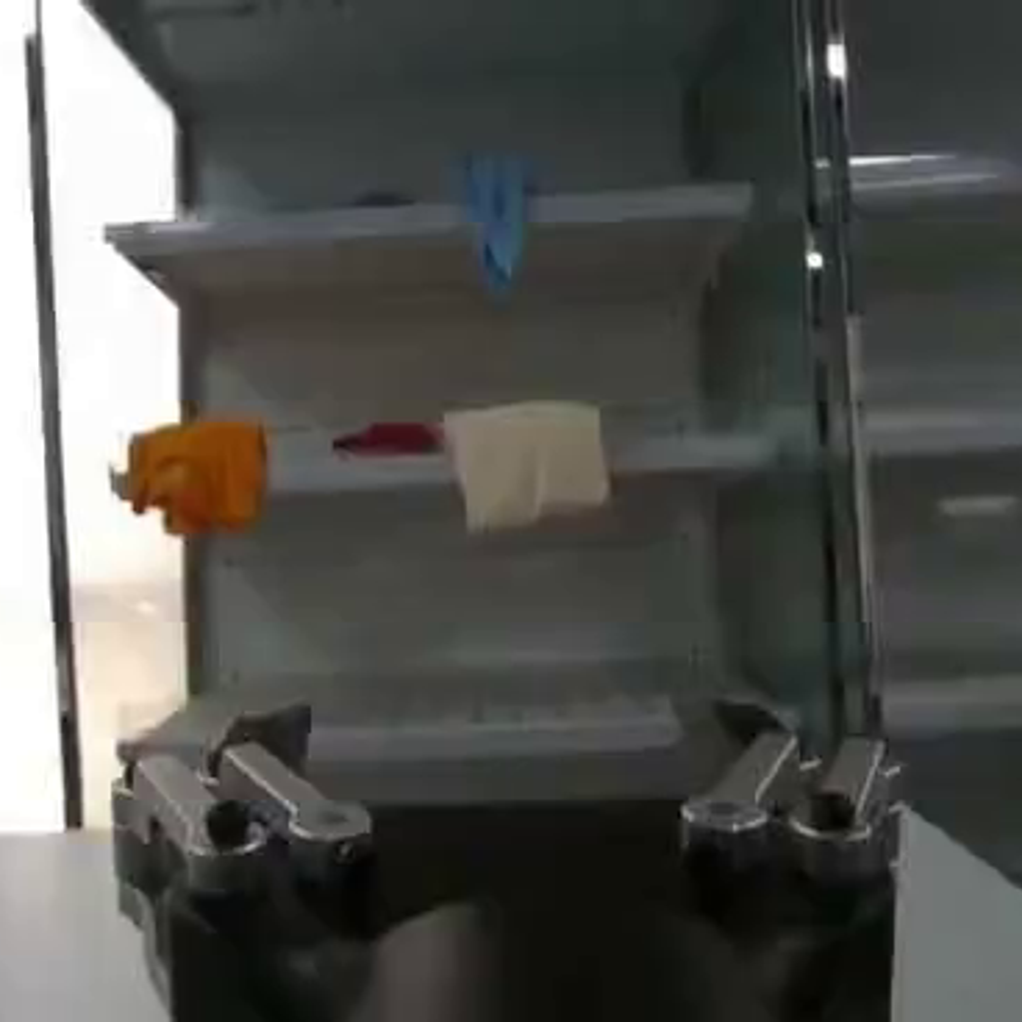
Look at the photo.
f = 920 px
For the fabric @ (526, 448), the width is 7.7 in.
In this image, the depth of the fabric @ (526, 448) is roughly 47.4 in.
